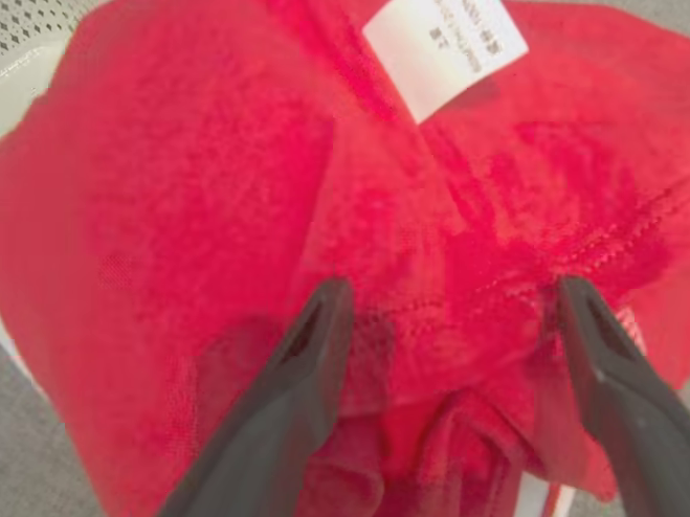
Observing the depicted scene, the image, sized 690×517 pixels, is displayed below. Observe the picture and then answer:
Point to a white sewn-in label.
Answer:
(445, 36)

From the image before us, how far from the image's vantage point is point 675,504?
0.055m

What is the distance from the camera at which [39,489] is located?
16.7cm

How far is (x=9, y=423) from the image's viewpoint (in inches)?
6.80

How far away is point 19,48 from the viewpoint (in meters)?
0.577

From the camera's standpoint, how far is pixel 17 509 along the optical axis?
0.167 meters

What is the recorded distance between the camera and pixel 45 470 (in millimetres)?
168

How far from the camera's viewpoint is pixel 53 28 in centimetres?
57.6

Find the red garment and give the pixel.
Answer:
(216, 166)

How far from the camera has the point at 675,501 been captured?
0.183 feet

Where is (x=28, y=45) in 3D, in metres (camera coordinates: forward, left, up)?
(0.578, 0.316, 0.217)
